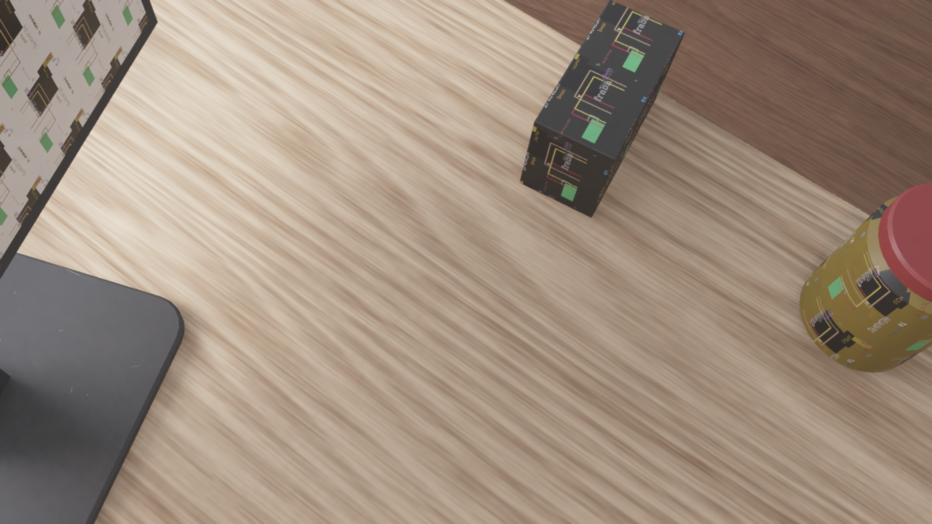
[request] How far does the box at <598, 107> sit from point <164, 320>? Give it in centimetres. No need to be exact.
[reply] roughly 33 cm
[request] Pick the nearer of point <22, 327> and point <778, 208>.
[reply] point <22, 327>
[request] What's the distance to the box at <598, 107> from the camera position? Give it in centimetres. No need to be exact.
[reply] roughly 59 cm
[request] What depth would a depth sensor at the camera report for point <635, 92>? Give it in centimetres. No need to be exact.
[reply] roughly 60 cm
